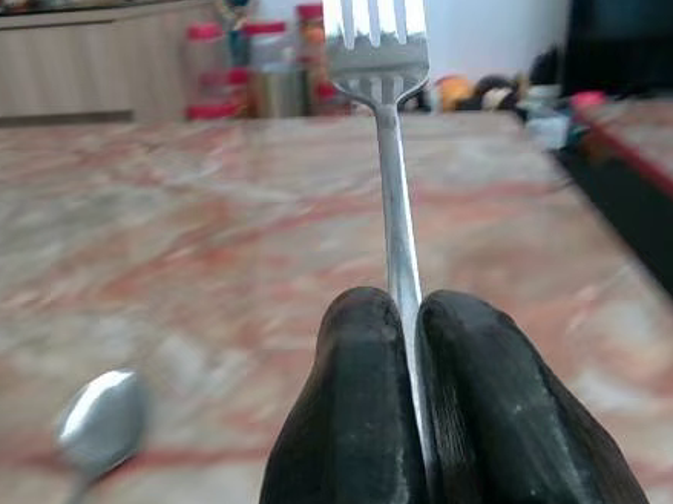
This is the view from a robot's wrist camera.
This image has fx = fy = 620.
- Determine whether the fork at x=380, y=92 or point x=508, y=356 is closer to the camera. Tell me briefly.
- Pretty sure it's point x=508, y=356.
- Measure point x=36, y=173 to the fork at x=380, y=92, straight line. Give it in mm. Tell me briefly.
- Straight line: 734mm.
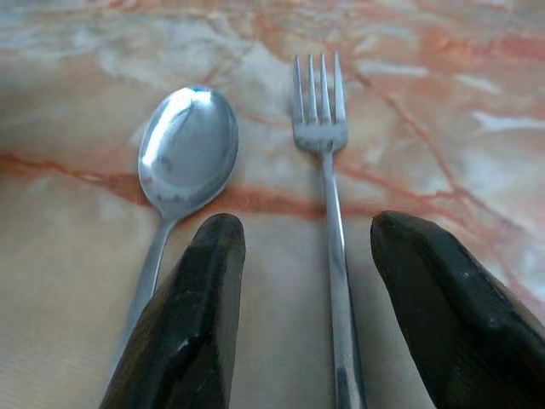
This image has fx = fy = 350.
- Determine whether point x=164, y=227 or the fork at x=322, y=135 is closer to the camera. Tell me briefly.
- Pretty sure it's point x=164, y=227.
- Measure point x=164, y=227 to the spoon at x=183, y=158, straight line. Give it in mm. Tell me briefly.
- Straight line: 29mm.
